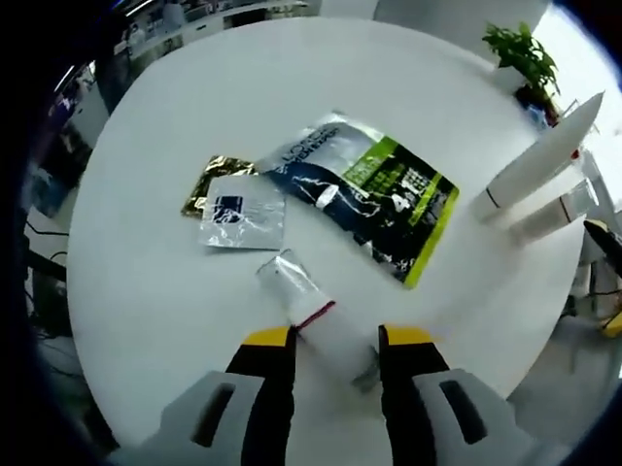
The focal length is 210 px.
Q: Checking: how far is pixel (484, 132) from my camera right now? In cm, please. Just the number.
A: 23.7
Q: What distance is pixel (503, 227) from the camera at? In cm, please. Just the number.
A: 17.4
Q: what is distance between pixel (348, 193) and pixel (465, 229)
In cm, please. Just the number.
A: 11.7
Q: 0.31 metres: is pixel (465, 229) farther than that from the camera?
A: no
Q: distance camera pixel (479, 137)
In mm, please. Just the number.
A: 227
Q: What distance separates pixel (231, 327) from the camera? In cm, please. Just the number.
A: 12.1
